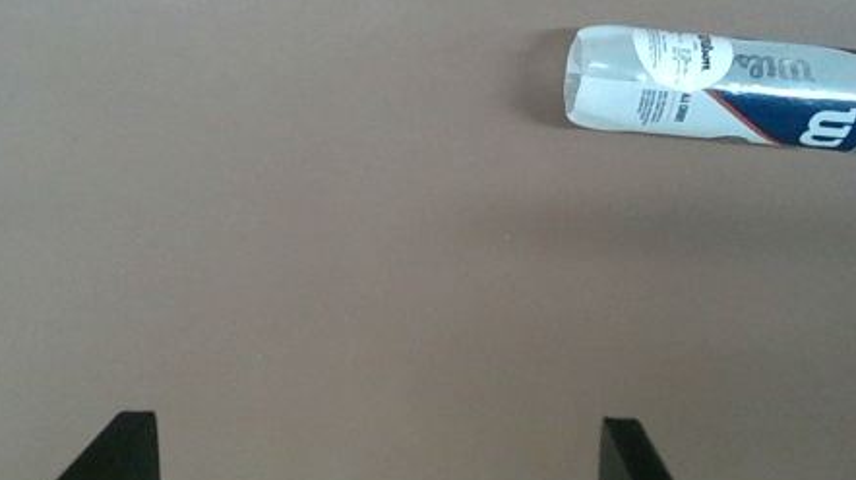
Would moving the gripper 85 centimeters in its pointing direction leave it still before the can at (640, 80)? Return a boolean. False
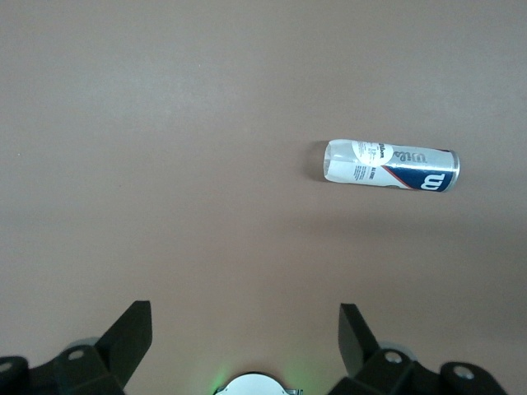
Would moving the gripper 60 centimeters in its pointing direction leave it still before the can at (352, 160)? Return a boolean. False
